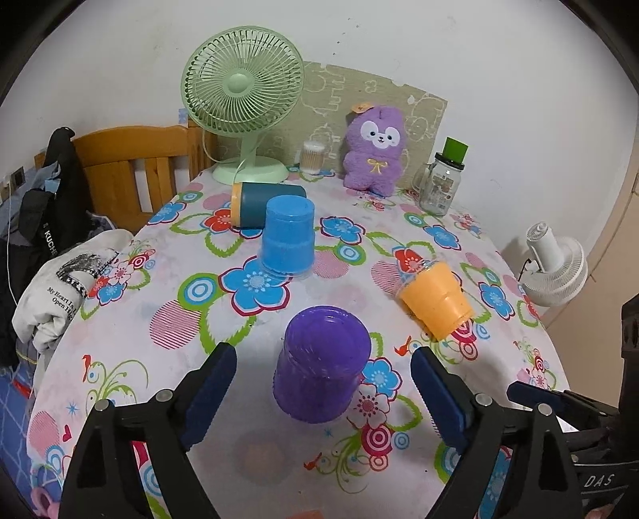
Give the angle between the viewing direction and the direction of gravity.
52°
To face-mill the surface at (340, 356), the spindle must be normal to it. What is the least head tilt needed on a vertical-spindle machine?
6°
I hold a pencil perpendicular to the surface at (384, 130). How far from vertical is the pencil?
50°
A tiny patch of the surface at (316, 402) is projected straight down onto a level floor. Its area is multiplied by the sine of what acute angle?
7°
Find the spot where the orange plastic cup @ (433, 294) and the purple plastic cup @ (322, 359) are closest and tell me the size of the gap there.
11.8 centimetres
